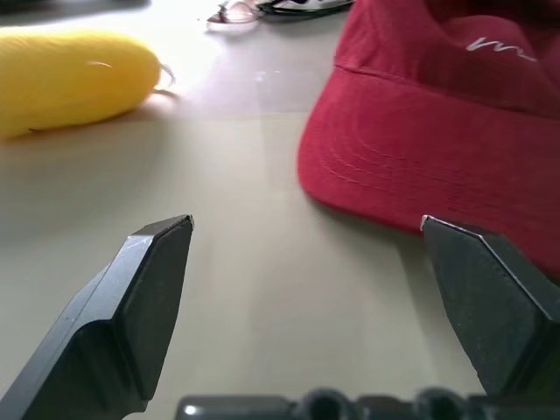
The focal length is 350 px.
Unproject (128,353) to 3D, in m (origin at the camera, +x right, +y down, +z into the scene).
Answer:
(-0.028, 0.026, 0.063)

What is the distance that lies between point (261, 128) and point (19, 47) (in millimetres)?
125

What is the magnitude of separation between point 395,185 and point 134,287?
108 millimetres

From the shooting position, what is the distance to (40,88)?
0.568ft

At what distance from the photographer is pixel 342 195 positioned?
0.478 ft

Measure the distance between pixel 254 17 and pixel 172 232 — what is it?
30.5cm

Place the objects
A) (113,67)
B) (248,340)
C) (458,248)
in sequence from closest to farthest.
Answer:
(458,248) < (248,340) < (113,67)

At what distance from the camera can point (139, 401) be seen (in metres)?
0.072

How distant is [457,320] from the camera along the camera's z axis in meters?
0.083

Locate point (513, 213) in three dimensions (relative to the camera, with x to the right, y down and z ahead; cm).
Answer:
(8.6, 0.1, 12.5)

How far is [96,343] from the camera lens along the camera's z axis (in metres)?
0.059

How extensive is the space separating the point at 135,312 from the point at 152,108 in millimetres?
189

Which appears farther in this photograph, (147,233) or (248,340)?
(248,340)

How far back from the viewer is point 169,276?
0.264 ft

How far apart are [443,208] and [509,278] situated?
0.065m

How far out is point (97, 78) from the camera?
0.186 metres

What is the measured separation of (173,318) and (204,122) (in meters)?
0.154

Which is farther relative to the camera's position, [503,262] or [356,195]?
[356,195]

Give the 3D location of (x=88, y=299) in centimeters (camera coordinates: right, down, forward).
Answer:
(-3.5, 1.6, 6.3)

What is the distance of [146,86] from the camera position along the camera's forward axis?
0.208 m

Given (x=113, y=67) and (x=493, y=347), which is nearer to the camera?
(x=493, y=347)

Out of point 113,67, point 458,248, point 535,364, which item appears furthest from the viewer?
point 113,67

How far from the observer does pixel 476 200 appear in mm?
129
